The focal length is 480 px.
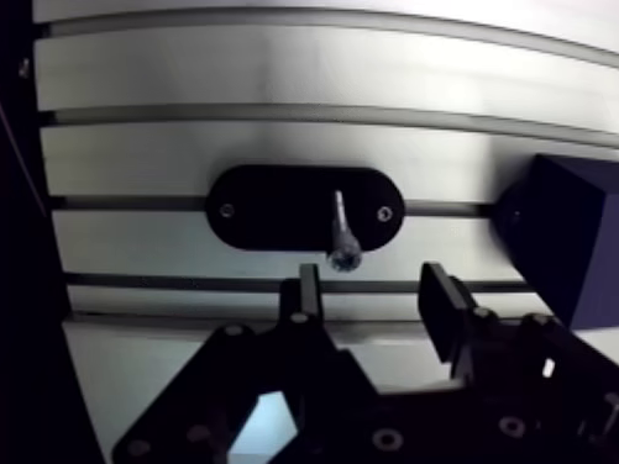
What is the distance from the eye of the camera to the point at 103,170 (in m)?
0.242

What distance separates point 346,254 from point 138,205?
12.6 centimetres

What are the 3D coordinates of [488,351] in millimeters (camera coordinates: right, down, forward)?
(46, 30, 111)

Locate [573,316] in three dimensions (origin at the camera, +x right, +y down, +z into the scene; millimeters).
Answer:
(133, 42, 209)

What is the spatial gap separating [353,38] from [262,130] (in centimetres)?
6.6

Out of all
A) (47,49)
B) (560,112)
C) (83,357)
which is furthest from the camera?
(83,357)

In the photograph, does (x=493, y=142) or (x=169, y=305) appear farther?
(x=169, y=305)

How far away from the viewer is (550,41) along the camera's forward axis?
230 mm

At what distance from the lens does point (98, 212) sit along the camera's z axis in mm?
251

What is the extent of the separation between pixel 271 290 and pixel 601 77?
238 millimetres

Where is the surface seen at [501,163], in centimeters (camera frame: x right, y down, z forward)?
(10.9, -3.9, 25.1)

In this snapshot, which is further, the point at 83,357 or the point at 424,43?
the point at 83,357

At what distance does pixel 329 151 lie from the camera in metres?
0.245

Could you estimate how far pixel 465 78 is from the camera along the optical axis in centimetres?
23.1

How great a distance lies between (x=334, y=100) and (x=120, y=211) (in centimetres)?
13.2

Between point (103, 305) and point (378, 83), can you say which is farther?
point (103, 305)

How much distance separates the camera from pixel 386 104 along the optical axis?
0.235 meters

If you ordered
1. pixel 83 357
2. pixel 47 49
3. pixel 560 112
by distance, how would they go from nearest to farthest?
pixel 47 49 < pixel 560 112 < pixel 83 357

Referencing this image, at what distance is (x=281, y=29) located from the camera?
0.716 ft

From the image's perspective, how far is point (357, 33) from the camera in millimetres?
221

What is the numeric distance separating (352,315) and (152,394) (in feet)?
0.462

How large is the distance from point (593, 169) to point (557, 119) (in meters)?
0.037

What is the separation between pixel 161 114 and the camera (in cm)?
23.8
